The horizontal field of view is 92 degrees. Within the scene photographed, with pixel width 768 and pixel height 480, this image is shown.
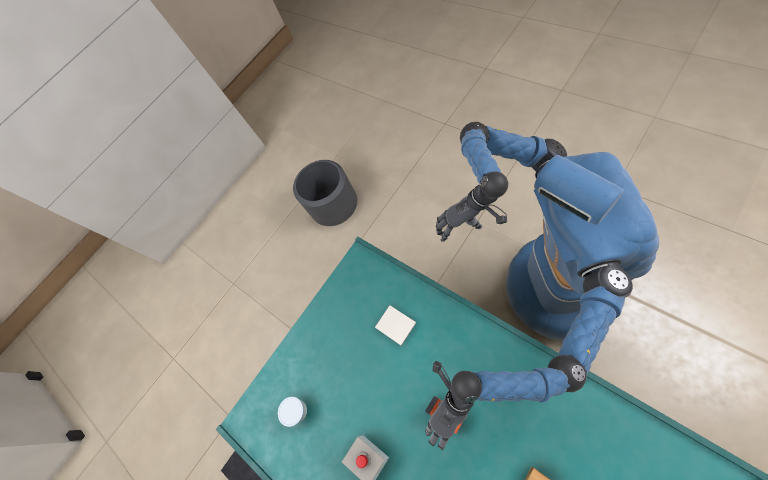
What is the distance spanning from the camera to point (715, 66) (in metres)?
2.43

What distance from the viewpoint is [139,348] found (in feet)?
8.24

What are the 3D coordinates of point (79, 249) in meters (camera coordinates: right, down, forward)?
(-2.356, 0.074, 2.859)

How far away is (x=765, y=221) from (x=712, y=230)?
0.843ft

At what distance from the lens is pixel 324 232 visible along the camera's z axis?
101.18 inches

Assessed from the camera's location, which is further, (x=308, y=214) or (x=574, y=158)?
(x=308, y=214)

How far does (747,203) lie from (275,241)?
2.85 metres

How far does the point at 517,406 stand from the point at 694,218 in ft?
5.62

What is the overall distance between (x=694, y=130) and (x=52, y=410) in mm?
4444

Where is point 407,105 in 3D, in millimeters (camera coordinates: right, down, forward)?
(184, -1050, 2885)

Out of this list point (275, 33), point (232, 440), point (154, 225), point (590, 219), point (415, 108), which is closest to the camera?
point (590, 219)

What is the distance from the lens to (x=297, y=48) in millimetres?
3481

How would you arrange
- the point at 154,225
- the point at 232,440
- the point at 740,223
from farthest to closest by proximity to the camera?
the point at 154,225, the point at 740,223, the point at 232,440

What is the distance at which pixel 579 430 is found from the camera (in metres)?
1.12

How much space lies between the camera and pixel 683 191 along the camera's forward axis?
7.037 feet

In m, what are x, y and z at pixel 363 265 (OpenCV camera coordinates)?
(-0.084, 0.104, 1.512)

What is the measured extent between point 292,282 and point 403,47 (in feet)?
7.22

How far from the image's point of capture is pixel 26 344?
273.9cm

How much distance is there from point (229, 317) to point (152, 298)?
676mm

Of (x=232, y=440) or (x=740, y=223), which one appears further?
(x=740, y=223)

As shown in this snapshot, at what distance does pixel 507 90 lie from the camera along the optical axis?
2730 millimetres

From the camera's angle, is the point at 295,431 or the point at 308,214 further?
the point at 308,214

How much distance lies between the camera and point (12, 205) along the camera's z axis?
2430 millimetres
